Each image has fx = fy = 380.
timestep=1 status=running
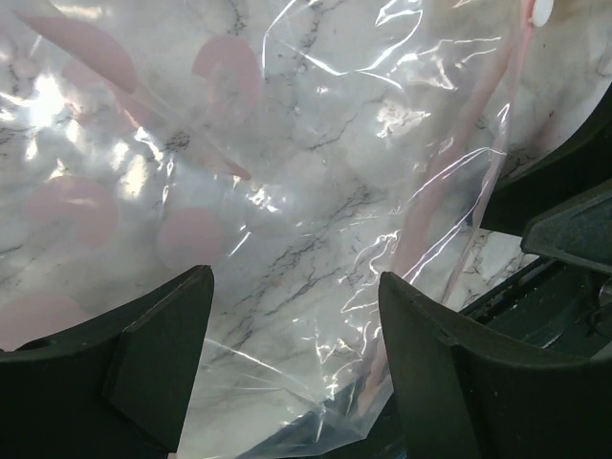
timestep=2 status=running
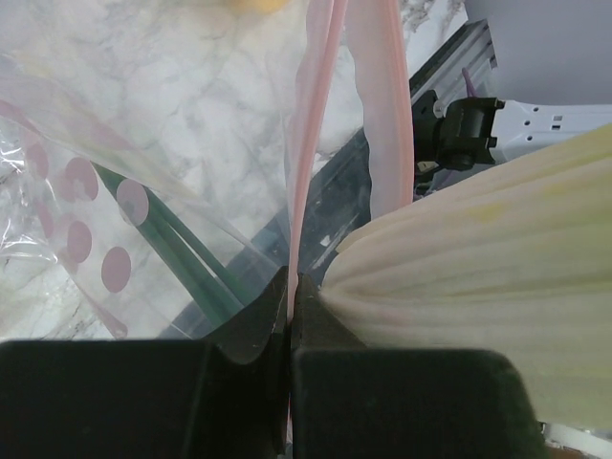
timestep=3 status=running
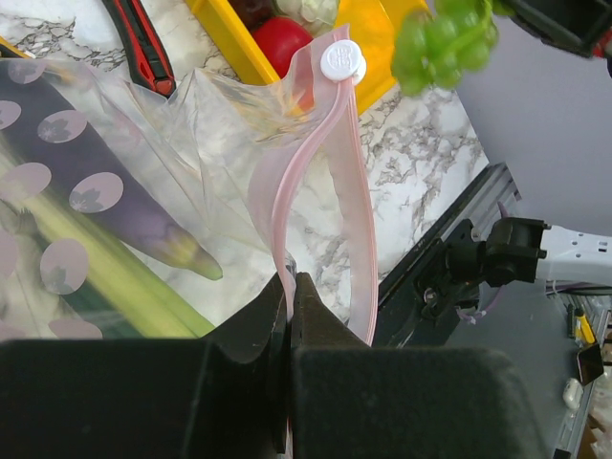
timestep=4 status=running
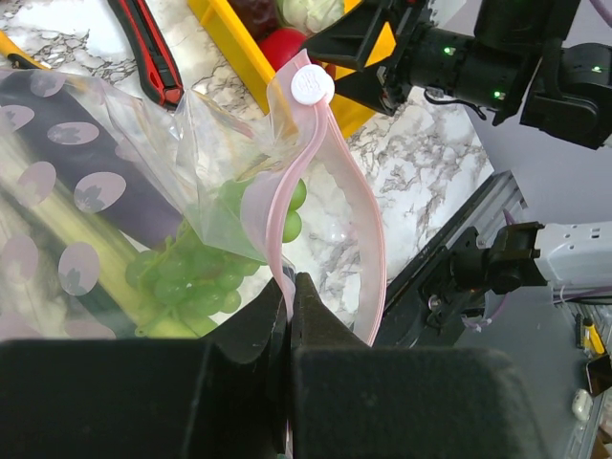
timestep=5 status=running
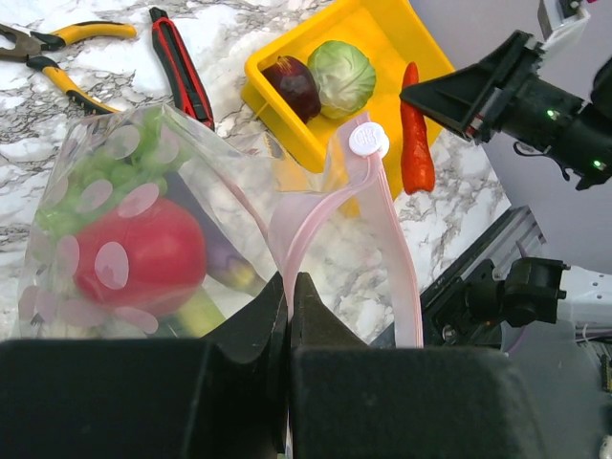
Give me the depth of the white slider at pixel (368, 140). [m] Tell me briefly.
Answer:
0.156 m, roughly.
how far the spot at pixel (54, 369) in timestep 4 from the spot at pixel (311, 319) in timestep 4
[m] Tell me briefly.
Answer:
~0.066 m
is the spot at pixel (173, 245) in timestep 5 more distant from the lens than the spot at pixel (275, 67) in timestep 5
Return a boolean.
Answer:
False
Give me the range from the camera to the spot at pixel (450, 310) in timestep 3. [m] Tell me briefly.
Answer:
Looks like 0.607 m.
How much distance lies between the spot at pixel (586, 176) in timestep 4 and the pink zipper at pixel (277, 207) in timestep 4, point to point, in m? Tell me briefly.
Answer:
0.803 m
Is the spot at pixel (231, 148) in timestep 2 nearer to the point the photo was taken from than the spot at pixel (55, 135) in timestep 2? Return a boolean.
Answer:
False
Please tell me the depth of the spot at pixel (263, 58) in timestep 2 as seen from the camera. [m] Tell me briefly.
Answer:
0.410 m from the camera.
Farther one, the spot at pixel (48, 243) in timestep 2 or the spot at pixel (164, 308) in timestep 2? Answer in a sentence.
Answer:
The farther one is the spot at pixel (164, 308) in timestep 2.
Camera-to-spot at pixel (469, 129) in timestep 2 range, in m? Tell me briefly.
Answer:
It's 0.468 m away.
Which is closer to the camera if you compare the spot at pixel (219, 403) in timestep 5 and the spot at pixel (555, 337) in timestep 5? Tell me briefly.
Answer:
The spot at pixel (219, 403) in timestep 5, I think.
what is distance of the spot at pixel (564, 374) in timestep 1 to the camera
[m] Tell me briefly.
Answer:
Somewhere near 0.041 m.
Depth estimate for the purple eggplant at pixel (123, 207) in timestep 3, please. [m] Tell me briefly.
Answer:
Looks like 0.246 m.
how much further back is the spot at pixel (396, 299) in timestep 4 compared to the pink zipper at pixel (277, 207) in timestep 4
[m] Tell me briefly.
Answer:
The gap is 0.426 m.
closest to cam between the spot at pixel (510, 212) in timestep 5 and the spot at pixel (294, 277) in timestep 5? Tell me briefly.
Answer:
That would be the spot at pixel (294, 277) in timestep 5.
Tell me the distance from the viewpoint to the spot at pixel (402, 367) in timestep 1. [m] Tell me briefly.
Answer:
Looks like 0.107 m.
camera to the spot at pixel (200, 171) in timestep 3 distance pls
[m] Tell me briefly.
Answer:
Roughly 0.361 m.
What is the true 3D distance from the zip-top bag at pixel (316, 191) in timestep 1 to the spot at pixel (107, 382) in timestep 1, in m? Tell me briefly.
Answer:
I'd say 0.133 m.
